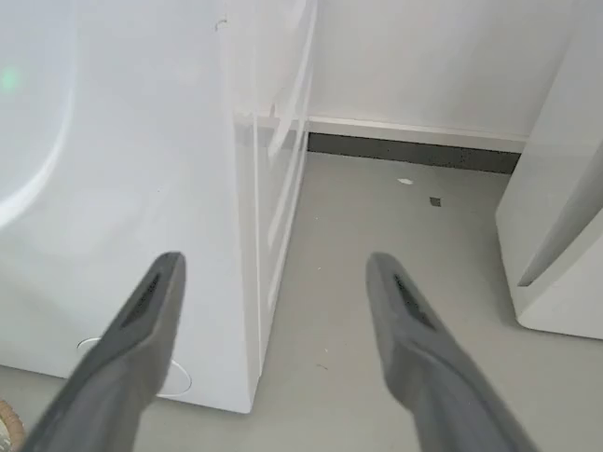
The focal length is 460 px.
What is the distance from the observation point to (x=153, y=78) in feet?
0.699

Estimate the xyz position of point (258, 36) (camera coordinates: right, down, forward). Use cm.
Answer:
(-2.5, -10.8, 26.3)

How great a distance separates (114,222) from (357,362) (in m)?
0.364

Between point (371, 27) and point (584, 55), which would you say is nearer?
point (584, 55)

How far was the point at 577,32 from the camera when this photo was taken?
0.505 meters

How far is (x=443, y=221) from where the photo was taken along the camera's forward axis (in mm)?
741

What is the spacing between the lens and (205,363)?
40.3 centimetres

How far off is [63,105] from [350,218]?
21.15 inches

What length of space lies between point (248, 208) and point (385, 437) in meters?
0.328

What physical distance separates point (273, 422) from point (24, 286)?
0.288 meters

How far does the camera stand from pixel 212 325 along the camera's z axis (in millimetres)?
355

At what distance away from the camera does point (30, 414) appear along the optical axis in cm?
47.1

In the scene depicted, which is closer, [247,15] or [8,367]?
[247,15]

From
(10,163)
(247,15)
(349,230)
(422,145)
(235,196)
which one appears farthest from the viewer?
(422,145)

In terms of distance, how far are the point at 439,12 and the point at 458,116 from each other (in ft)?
0.561

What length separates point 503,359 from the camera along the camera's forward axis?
0.565 meters

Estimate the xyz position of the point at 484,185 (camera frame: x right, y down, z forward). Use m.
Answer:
(0.310, -0.068, 0.808)

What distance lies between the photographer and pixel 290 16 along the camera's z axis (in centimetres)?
39.6

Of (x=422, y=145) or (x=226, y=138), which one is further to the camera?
(x=422, y=145)

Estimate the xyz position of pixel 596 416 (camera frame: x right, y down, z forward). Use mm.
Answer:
(325, 210, 517)

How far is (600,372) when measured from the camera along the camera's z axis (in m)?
0.557

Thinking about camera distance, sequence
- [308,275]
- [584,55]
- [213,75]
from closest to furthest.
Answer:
1. [213,75]
2. [584,55]
3. [308,275]

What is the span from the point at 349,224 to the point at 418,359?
651mm
